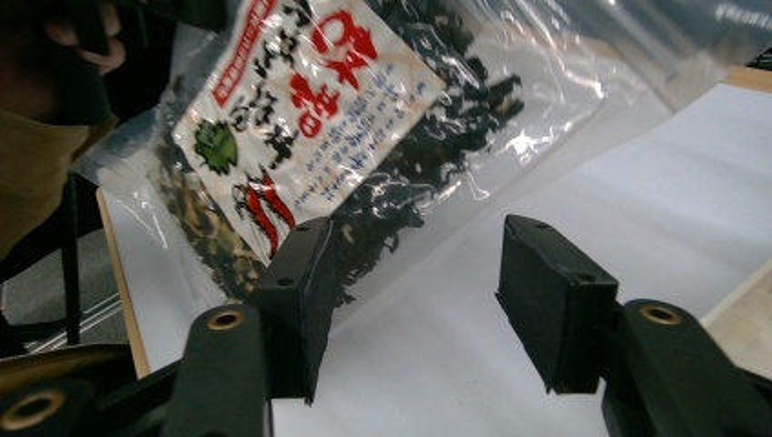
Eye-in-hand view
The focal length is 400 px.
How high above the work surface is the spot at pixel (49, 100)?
5.7 inches
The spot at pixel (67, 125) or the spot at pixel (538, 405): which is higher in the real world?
the spot at pixel (67, 125)
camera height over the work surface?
8.5 inches
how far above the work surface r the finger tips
5.3 inches
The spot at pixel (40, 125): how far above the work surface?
5.3 inches
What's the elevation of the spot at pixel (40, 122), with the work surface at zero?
5.3 inches
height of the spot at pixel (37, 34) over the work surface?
7.1 inches
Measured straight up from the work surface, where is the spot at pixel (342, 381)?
0.0 inches
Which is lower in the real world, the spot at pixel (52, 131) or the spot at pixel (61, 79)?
the spot at pixel (52, 131)
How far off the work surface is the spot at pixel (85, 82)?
5.9 inches
